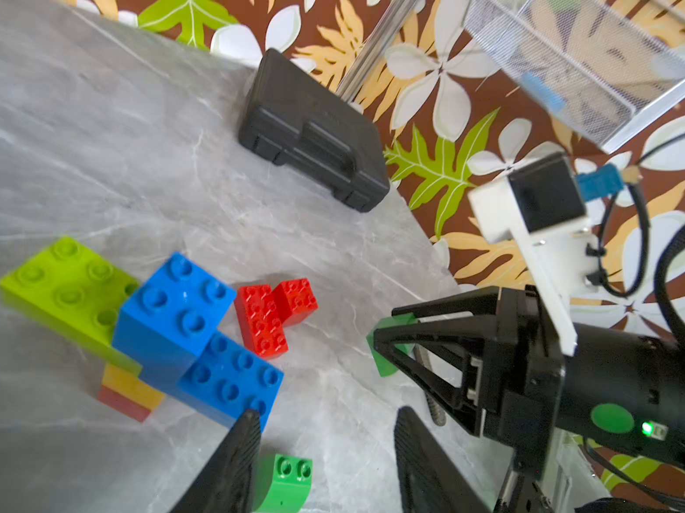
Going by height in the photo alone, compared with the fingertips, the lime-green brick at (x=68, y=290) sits higher.
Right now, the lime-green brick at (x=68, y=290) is 0.123 metres from the gripper tips.
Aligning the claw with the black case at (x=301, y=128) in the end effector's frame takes 0.033 metres to the left and 0.057 metres up.
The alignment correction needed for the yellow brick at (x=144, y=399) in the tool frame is 0.105 metres to the left and 0.056 metres down.
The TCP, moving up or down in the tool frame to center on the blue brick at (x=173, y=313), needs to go 0.020 metres up.
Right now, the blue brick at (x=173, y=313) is 0.068 metres from the gripper tips.
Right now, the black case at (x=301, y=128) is 0.364 metres from the gripper tips.
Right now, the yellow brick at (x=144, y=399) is 0.131 metres from the gripper tips.
